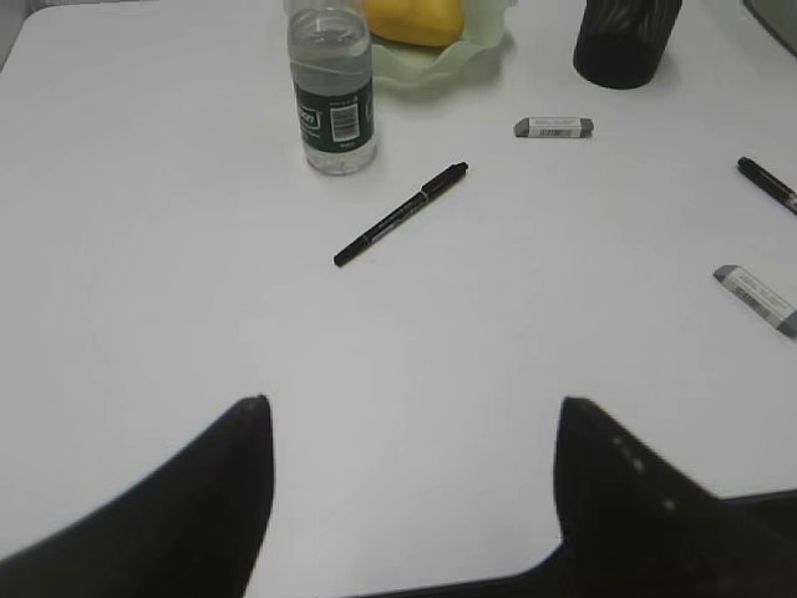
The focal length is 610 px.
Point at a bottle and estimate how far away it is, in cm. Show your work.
Position in the image: (328, 30)
Opposite edges: (295, 88), (371, 84)
Span in pixels = sqrt((371 - 295)**2 + (88 - 84)**2) = 76 px
Real span ~ 5.5 cm
Depth = focal length * real span / span in pixels = 610 * 5.5 / 76 = 44.1 cm
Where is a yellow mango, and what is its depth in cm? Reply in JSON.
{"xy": [411, 21], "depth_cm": 57.4}
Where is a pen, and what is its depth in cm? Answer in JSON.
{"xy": [432, 189], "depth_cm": 48.0}
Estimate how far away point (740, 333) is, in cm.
41.4
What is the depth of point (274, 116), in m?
0.545
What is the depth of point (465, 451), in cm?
36.4
